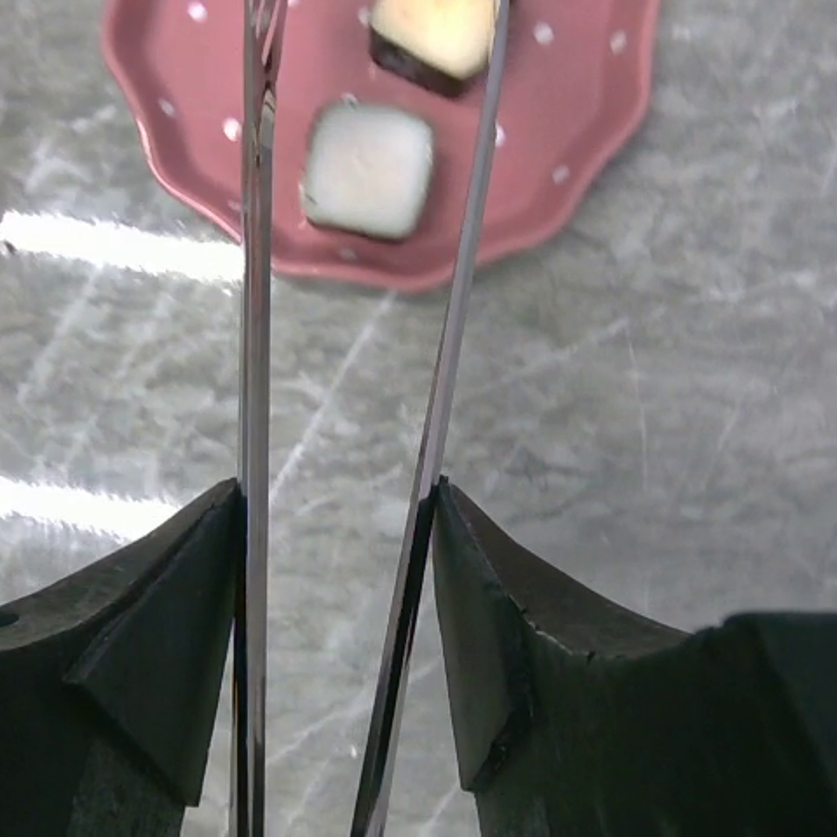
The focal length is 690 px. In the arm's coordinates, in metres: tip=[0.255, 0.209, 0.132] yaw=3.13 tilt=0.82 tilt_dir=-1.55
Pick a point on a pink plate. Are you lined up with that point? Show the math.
Pink plate: pixel (578, 53)
Where the gripper would land if it went straight down: (358, 443)
Error right in the image ~ 0.081 m
Error up in the image ~ 0.147 m
Image right, in the arm's axes = (cos(yaw), sin(yaw)) = (cos(3.13), sin(3.13)) = (-1.000, 0.012)
Image up, in the arm's axes = (-sin(yaw), cos(yaw)) = (-0.012, -1.000)
Move = error right * image right + error up * image up = 0.081 * (-1.000, 0.012) + 0.147 * (-0.012, -1.000) = (-0.083, -0.146) m
New position = tip + move = (0.255, 0.209) + (-0.083, -0.146) = (0.172, 0.063) m
Distance to move = sqrt((-0.083)**2 + (-0.146)**2) = 0.168 m
Lined up (within 0.02 m)? 0.168 >= 0.02, so no
